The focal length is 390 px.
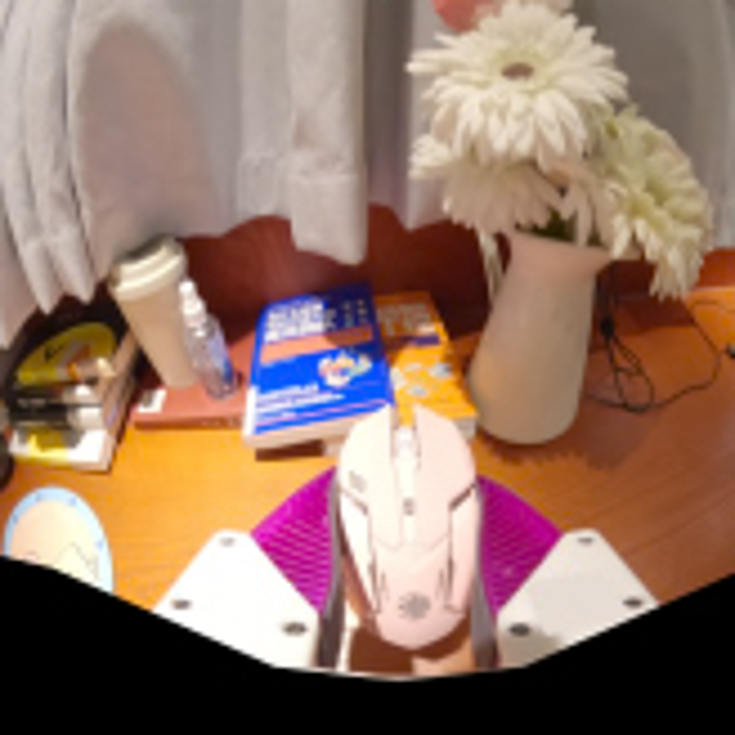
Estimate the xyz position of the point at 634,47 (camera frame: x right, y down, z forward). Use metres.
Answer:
(0.283, -0.339, 0.231)

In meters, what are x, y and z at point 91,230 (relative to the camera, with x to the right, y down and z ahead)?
(-0.241, -0.107, 0.258)

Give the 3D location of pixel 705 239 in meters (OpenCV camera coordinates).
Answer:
(0.223, -0.078, 0.175)

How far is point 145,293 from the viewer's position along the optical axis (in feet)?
1.059

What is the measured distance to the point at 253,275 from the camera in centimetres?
46.6

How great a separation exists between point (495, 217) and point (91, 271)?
0.330 m

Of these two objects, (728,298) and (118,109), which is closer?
(118,109)

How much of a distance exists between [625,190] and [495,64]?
9.8cm

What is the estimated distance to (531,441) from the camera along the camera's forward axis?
1.186 feet

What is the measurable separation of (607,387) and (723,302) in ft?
1.452

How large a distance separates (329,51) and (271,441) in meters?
0.318

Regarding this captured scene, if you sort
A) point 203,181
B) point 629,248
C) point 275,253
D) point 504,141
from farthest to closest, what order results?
point 275,253
point 203,181
point 629,248
point 504,141

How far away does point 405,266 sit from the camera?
1.592ft

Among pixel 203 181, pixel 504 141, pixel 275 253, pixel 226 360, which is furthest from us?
pixel 275 253

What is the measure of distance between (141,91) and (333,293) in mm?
329

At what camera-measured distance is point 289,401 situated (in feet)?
1.203

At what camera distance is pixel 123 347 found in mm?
377

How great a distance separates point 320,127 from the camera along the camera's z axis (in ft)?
0.743

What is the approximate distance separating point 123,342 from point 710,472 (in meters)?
0.675

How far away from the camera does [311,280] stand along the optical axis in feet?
1.584

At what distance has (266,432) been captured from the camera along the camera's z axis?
1.133 feet

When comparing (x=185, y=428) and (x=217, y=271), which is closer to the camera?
(x=185, y=428)
